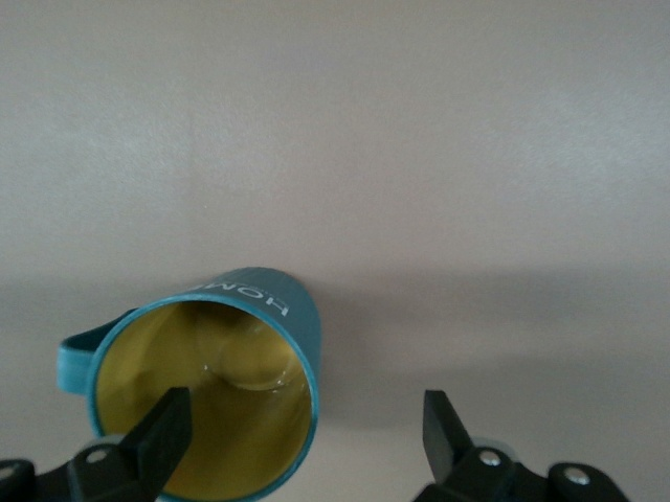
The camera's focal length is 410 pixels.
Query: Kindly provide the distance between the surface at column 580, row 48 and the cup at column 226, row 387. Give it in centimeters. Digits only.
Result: 27.6
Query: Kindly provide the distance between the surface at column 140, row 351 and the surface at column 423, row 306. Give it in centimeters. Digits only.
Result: 15.0
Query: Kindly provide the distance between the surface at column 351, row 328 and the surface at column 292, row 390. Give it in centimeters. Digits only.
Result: 4.8
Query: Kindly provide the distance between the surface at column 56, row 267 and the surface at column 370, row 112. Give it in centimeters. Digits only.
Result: 20.5
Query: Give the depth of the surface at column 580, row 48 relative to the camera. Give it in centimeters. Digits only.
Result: 22.4
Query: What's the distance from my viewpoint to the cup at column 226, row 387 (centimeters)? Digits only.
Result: 23.1
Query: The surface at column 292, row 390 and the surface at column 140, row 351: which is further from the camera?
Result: surface at column 292, row 390
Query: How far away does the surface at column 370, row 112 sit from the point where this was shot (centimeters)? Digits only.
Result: 22.8
